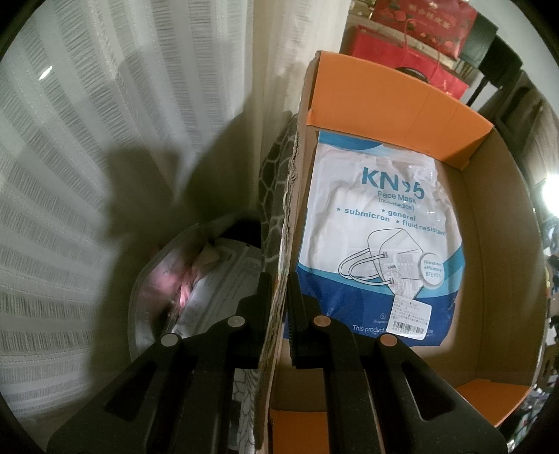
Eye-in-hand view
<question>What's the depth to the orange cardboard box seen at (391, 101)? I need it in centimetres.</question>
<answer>roughly 17.0 centimetres</answer>
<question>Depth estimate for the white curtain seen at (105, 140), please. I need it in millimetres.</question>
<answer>roughly 124 millimetres</answer>
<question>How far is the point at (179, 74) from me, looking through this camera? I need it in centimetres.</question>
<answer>roughly 15.4 centimetres</answer>
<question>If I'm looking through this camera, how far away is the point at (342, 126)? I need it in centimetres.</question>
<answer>roughly 21.2 centimetres</answer>
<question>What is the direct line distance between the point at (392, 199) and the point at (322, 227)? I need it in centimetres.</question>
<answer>roughly 7.9 centimetres</answer>
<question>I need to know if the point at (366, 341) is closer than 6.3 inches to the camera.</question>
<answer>yes</answer>
